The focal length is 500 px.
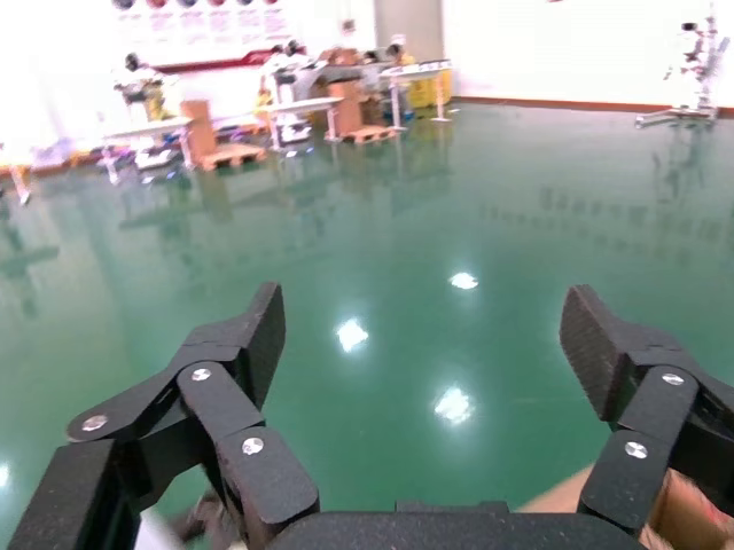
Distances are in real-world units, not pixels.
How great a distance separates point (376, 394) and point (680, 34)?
6.236 meters

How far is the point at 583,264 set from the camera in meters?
2.834

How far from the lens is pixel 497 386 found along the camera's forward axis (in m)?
2.039

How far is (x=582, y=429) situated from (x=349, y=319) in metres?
1.293

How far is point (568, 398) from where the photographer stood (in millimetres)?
1910

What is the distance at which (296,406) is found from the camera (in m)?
2.080

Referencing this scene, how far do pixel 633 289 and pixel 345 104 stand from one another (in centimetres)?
598.7

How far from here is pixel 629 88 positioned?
644.4 centimetres

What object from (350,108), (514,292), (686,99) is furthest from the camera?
(350,108)

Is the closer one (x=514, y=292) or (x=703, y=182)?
(x=514, y=292)

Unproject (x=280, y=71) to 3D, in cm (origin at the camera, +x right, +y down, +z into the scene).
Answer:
(-122.4, -290.5, 722.7)

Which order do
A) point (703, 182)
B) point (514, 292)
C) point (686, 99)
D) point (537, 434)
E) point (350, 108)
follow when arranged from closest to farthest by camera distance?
point (537, 434), point (514, 292), point (703, 182), point (686, 99), point (350, 108)

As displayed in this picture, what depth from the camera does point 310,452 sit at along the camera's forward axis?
1858 mm

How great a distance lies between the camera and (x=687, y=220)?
3150 mm

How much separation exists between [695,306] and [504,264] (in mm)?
1039

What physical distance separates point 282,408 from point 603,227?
2.395 metres

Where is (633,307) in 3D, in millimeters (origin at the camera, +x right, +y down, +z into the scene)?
(1311, 161, 2371)

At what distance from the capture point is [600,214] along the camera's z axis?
11.154 ft

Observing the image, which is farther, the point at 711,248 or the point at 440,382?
the point at 711,248

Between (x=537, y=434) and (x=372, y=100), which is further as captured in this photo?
(x=372, y=100)

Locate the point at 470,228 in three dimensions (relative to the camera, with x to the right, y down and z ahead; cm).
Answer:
(73.5, -32.7, 349.6)

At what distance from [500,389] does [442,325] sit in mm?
543

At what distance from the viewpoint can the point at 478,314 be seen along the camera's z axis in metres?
2.536
